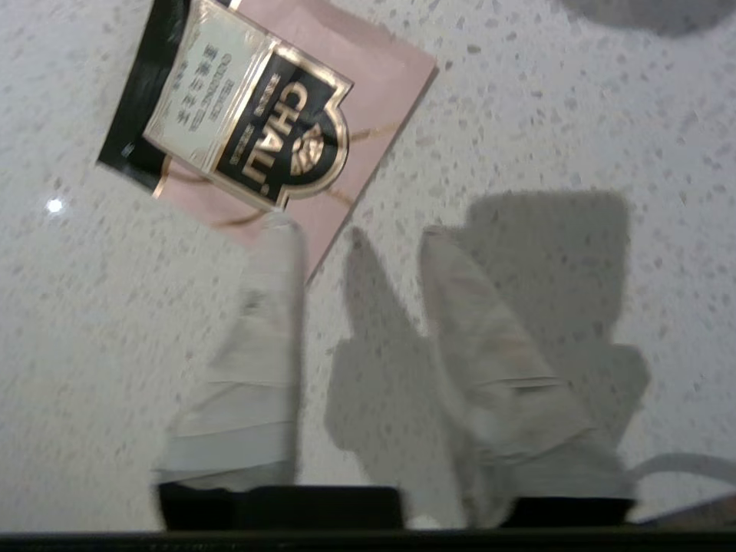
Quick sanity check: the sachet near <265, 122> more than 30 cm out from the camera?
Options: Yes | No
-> No
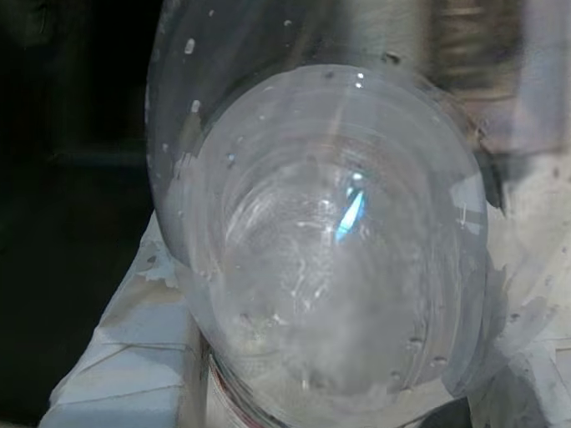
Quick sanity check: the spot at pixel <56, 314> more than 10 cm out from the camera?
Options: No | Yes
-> Yes
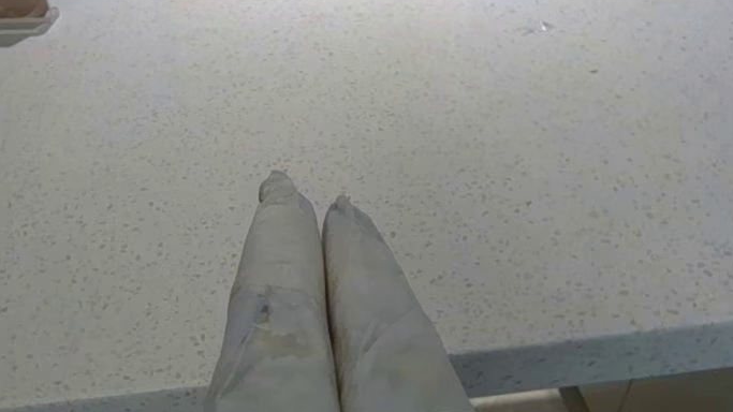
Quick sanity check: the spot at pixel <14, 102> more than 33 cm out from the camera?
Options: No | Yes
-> Yes
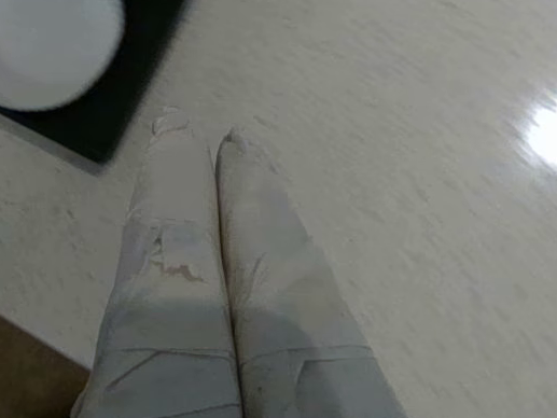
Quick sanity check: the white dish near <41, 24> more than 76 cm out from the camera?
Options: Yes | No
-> No
